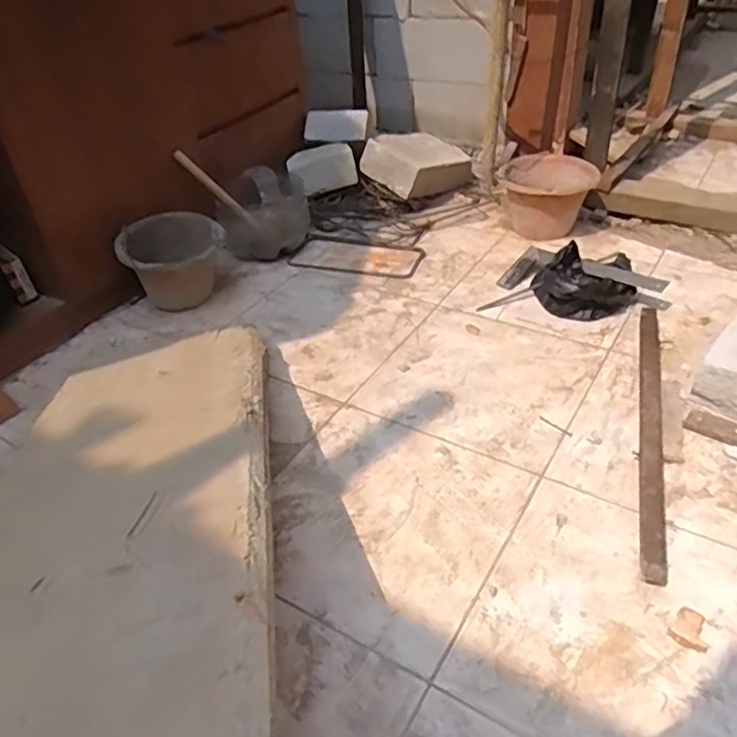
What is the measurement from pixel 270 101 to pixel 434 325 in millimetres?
663

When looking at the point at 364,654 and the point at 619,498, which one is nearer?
the point at 364,654

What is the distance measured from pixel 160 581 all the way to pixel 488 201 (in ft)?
5.10

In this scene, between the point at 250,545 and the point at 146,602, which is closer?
the point at 146,602

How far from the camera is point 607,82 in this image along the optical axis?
1.65 meters

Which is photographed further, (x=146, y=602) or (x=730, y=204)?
(x=730, y=204)

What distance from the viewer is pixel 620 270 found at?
1.40m

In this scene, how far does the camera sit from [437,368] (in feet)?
4.23

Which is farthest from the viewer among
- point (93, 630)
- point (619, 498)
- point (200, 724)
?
point (619, 498)

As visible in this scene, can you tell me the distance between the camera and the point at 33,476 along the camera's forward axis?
2.673 feet

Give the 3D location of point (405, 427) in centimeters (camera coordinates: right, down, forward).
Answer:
(6.7, 10.8, 114.7)

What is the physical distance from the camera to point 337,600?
0.90 metres

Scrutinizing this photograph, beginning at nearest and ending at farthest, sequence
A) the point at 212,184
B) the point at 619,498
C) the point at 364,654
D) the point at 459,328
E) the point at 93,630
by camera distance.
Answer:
the point at 93,630
the point at 364,654
the point at 619,498
the point at 459,328
the point at 212,184

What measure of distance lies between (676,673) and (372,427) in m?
0.60

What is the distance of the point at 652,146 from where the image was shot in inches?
82.33

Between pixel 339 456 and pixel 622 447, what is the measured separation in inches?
19.18

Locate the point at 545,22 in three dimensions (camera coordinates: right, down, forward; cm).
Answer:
(54.1, -106.2, 193.9)

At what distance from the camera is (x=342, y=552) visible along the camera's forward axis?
0.96 metres

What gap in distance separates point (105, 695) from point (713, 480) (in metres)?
0.92

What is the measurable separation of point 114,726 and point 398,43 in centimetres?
168.0

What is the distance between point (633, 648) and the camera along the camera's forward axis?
818mm

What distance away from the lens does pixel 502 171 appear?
67.01 inches

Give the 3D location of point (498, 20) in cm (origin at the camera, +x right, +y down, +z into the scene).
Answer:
(35.4, -94.6, 171.8)
